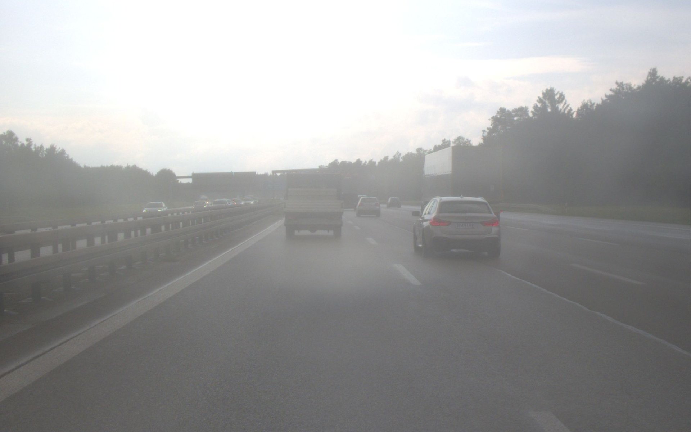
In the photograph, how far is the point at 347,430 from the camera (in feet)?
25.8

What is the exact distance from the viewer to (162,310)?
16222 mm

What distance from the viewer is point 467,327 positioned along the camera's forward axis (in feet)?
46.6

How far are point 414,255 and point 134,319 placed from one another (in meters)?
13.3

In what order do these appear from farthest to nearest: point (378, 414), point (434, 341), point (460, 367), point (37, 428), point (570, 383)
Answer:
1. point (434, 341)
2. point (460, 367)
3. point (570, 383)
4. point (378, 414)
5. point (37, 428)

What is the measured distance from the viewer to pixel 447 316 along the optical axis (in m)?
15.4

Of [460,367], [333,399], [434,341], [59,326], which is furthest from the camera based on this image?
[59,326]

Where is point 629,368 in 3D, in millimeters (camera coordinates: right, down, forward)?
(2528, 1378, 10901)

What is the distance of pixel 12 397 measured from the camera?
918cm

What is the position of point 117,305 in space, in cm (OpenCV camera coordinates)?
(-308, 128, 1685)

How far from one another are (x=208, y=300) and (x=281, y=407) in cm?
904

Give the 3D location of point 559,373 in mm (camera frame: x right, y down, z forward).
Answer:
(1883, 1396, 10726)

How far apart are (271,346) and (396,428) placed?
430cm

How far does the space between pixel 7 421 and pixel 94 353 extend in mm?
3559

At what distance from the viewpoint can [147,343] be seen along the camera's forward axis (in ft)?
41.5

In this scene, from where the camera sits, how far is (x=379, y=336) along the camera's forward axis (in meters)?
13.3

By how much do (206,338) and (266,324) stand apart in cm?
174

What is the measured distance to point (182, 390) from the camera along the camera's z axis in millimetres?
9711

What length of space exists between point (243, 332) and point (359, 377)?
12.2 feet

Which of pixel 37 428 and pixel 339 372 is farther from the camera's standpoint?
pixel 339 372

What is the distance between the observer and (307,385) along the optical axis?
32.4 feet

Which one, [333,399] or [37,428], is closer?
[37,428]

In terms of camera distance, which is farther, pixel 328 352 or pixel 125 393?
pixel 328 352
